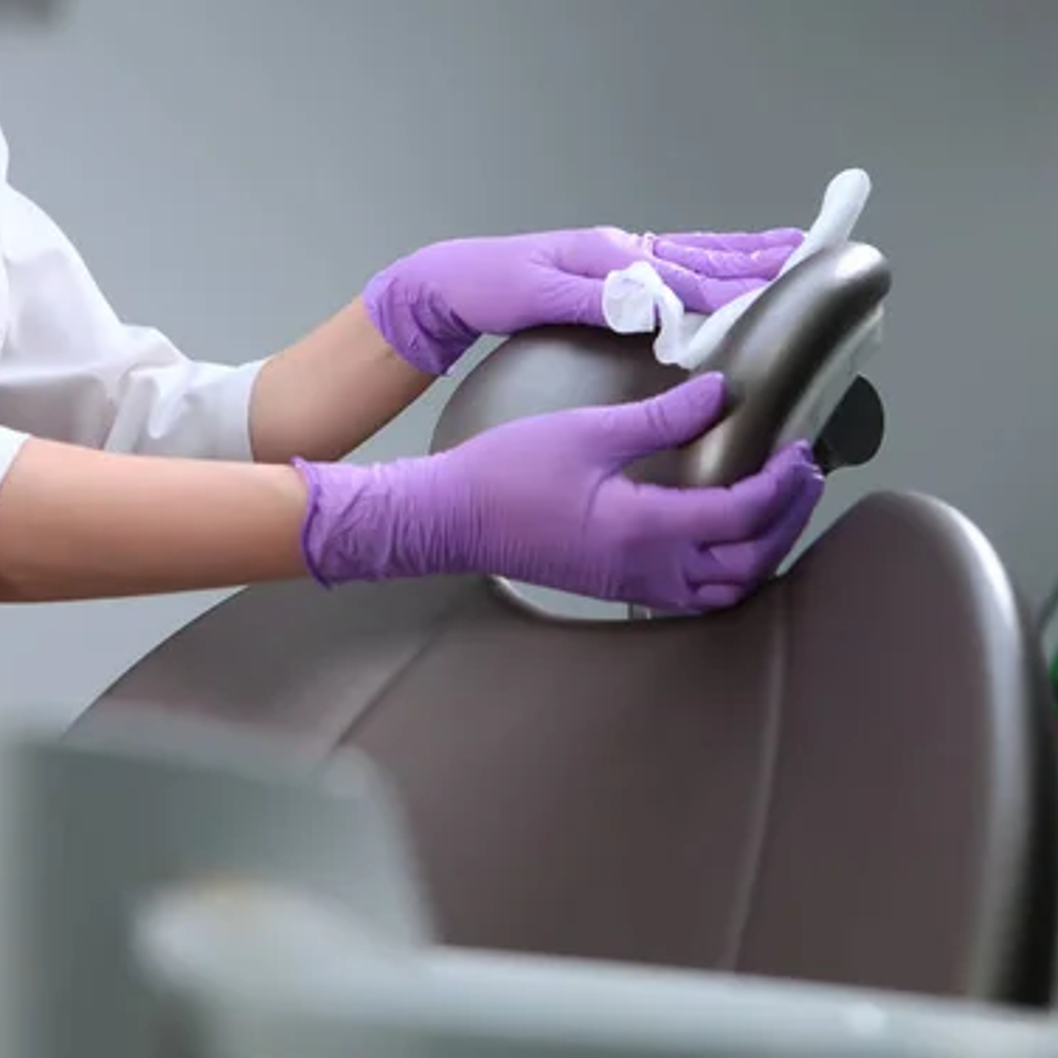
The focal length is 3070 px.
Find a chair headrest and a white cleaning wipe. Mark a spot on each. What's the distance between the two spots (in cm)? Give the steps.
Chair headrest: at (752, 361), depth ≈ 132.0 cm
White cleaning wipe: at (707, 330), depth ≈ 137.1 cm
Difference across the image ≈ 2.3 cm
Depth difference = 137.1 - 132.0 = 5.1 cm
Distance = sqrt(difference across the image^2 + depth difference^2) = sqrt(2.3^2 + 5.1^2) = 5.6 cm
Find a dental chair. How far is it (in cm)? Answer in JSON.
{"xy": [693, 727], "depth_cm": 127.1}
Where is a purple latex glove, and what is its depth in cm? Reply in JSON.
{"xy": [566, 510], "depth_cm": 134.4}
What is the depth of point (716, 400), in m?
1.32
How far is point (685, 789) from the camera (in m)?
1.25
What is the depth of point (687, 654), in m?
1.31
